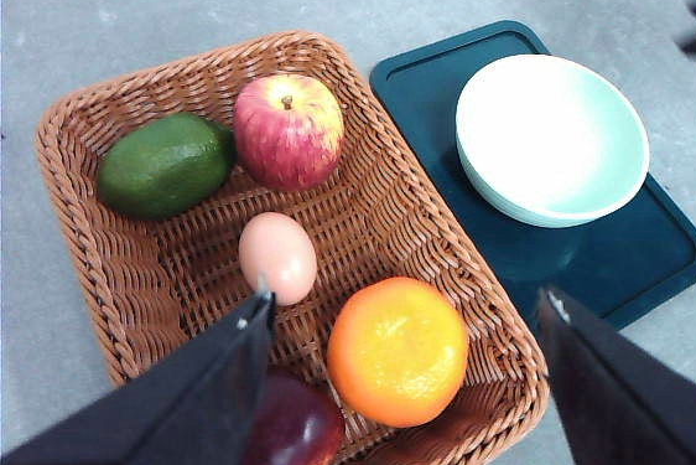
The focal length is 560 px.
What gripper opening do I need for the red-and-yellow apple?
0.068 m
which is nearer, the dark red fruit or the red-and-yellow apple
the dark red fruit
